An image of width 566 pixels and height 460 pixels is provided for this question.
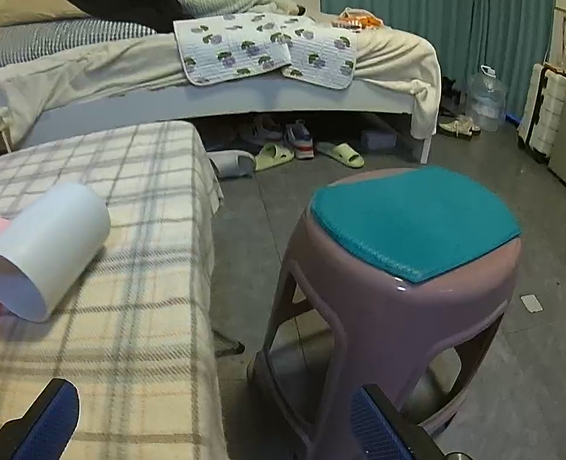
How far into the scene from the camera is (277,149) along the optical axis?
1521 millimetres

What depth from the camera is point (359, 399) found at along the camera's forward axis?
0.102 metres

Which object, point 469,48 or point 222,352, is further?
point 469,48

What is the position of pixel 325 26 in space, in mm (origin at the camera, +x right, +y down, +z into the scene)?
(207, -827, 1299)

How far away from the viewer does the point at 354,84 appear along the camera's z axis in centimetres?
133.9

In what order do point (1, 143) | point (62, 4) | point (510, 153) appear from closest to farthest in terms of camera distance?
1. point (1, 143)
2. point (62, 4)
3. point (510, 153)

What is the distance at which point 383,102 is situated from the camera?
4.606ft

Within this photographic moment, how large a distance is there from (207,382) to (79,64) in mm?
1337

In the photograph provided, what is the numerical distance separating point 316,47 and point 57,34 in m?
1.043

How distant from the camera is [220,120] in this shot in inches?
64.63

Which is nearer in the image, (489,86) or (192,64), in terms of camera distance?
(192,64)

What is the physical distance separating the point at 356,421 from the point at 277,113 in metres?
1.612

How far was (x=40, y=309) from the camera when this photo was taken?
0.201 metres

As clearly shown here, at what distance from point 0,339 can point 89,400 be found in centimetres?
9.9

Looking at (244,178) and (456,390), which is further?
(244,178)

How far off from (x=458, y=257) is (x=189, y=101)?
3.757 ft

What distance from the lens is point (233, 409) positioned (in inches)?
26.12

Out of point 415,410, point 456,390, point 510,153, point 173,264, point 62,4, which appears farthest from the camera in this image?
point 510,153

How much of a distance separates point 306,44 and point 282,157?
1.629ft

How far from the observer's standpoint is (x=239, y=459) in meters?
0.578

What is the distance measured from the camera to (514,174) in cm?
175.2

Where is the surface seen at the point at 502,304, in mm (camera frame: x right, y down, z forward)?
(296, 83, 408)

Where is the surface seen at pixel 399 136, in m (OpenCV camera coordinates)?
(0.604, -0.486, 1.742)
